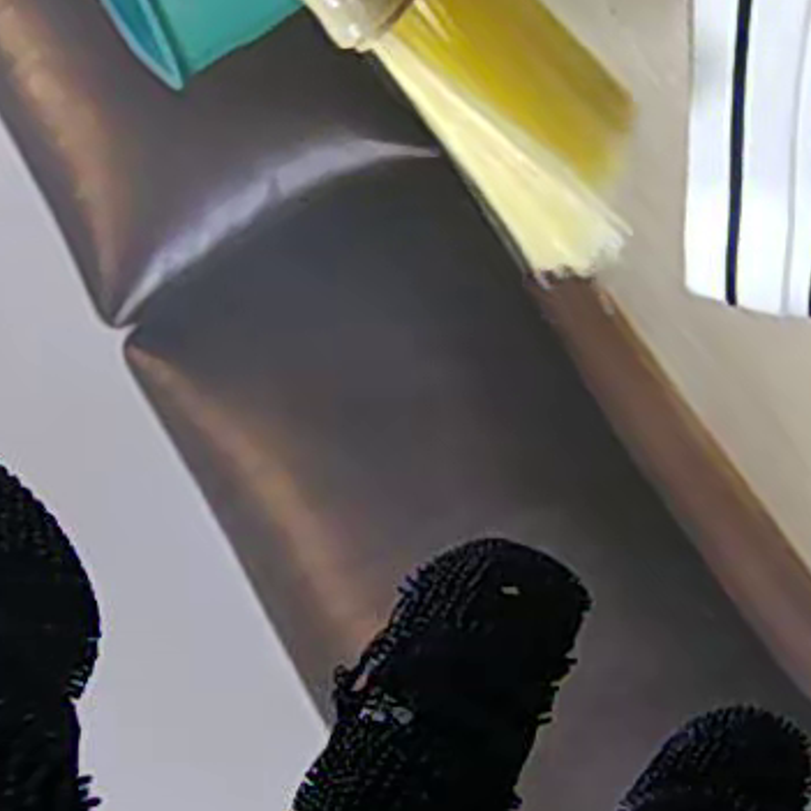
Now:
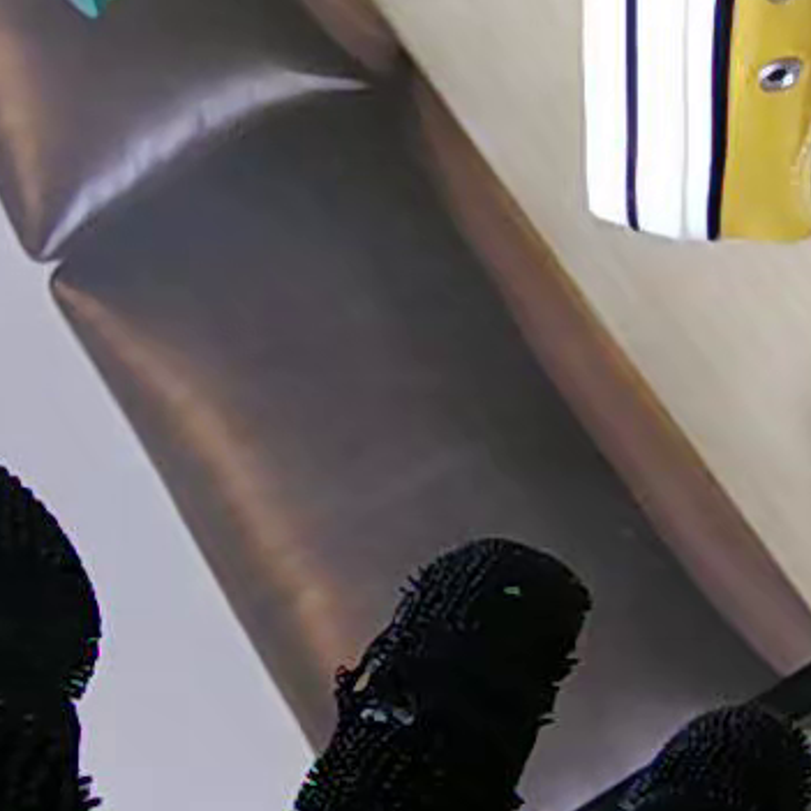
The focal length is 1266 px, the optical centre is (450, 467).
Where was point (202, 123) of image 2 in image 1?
[277, 191]
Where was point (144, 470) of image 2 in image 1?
[213, 536]
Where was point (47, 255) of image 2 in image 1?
[121, 320]
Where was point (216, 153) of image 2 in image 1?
[290, 220]
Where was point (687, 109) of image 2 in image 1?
[794, 184]
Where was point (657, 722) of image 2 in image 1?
hidden
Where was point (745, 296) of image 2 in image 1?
out of view
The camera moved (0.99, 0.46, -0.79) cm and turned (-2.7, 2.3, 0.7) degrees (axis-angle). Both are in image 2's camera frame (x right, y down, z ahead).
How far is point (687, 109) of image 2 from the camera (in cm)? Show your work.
In image 1: (794, 184)
Lens distortion: small
Corrected for the turn = (794, 184) rotated by (2.7, -2.3, -0.7) degrees = (740, 120)
Shift in x = 740 - 687 = 53 px
Pixels from centre = 740 - 450 = 290 px
Depth = (focal length · move right - pixels from centre · move ahead) / shift = (1266 · 0.99 - 290 · (-0.79)) / 53 = (1253.34 - (-229.1)) / 53 = 1482.44 / 53 = 28.0 cm
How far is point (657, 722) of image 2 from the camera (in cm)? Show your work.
In image 1: hidden, so can't triangulate
Depth by eye ≈ 54.9 cm
